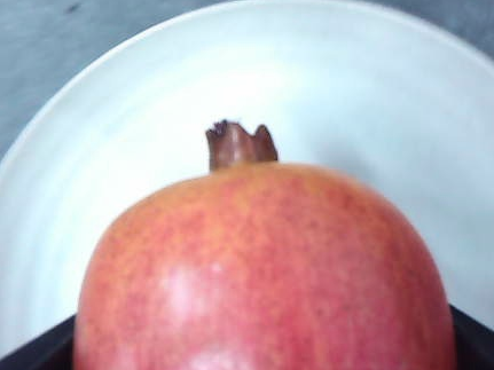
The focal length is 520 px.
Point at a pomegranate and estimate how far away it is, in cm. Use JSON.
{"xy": [264, 328], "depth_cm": 7.5}
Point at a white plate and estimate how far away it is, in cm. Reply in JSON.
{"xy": [363, 91], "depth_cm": 18.7}
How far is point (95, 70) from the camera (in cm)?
18.9
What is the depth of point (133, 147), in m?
0.199
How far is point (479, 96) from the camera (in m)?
0.170
